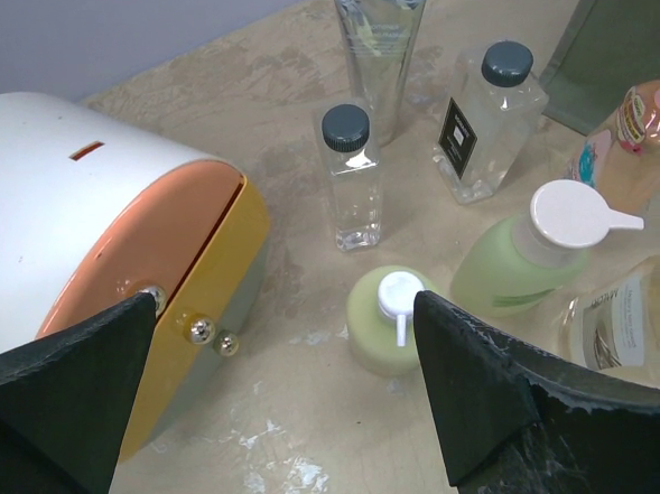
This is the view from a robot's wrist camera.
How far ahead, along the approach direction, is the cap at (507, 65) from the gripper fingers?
22.8 centimeters

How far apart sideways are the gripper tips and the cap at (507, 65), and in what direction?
right: 16.1 centimeters

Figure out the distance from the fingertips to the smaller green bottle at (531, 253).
22.2 centimeters

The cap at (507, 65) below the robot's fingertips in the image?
no

